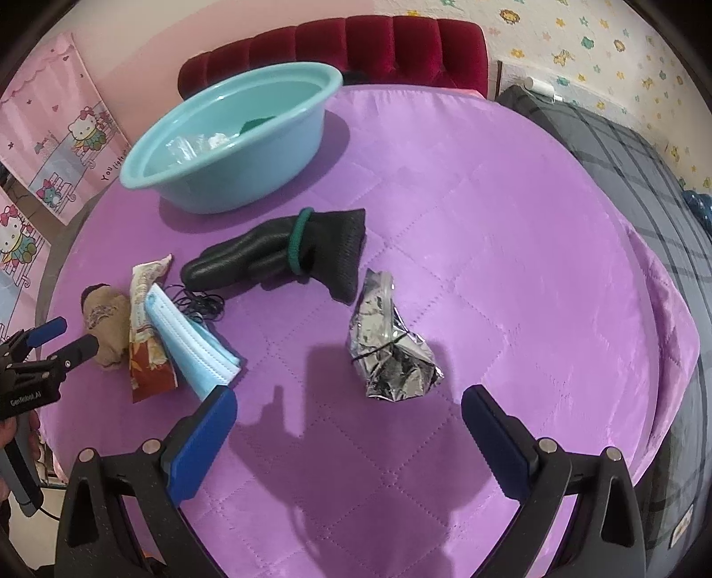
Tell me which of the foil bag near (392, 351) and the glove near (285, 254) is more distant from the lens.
the glove
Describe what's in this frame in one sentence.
A wrist or gripper camera looks down at a purple quilted surface holding a light blue basin, a black glove-like item with a green band, a crumpled silver foil packet, a face mask and a few other small items, with a second gripper at the left edge.
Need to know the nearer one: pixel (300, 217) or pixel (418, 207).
pixel (300, 217)
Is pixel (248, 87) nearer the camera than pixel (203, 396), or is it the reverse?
pixel (203, 396)
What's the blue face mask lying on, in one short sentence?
The face mask is lying on the purple quilted cover.
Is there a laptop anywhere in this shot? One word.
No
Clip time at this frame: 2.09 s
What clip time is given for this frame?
2.09 s
